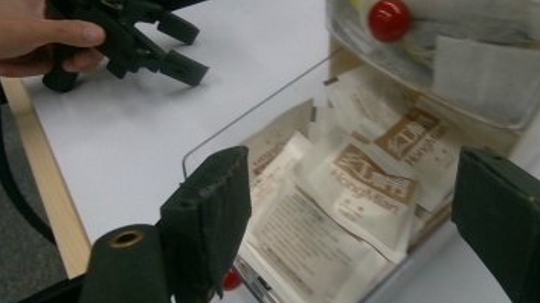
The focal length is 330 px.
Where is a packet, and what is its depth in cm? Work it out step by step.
Location: (363, 192)
Opposite edges: (309, 153), (412, 226)
Apparent size = √((412 - 309)² + (226 - 153)²) = 126 px
Physical size ≈ 6.4 cm
Depth = focal length · physical size / apparent size = 330 · 6.4 / 126 = 16.8 cm
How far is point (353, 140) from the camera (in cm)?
18.6
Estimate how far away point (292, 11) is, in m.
0.44
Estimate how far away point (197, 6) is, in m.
0.44
